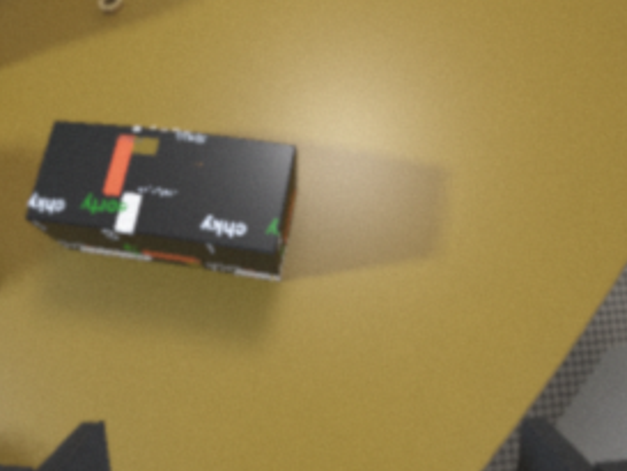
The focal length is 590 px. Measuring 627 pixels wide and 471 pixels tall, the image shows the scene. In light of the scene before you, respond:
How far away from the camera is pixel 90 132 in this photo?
0.784 ft

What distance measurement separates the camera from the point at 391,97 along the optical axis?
0.30m

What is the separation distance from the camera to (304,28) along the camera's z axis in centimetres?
31.4

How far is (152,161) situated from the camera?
23.5cm

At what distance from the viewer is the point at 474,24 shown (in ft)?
1.04

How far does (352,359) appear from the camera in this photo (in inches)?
10.35

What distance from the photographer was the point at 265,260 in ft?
0.78

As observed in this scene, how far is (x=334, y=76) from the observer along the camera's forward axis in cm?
30.5

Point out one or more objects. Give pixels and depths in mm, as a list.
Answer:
- nut (113, 8): 311 mm
- box (168, 196): 230 mm
